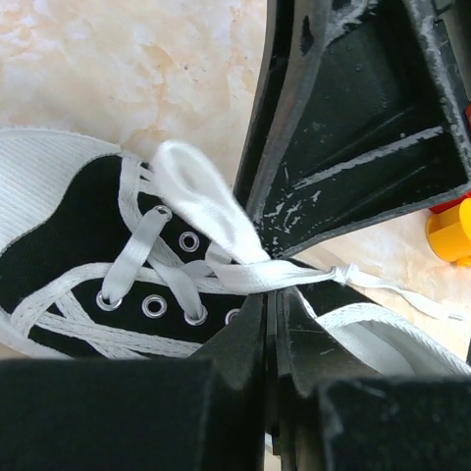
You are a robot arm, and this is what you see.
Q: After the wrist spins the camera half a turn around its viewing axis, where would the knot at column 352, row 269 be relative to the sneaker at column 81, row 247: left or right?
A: Left.
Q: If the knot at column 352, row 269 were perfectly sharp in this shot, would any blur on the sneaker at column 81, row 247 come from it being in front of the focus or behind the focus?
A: In front of the focus.
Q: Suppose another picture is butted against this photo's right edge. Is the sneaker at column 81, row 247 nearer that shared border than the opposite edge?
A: No.
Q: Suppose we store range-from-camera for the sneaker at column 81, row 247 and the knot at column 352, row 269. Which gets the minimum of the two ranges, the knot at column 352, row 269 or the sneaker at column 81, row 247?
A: The sneaker.
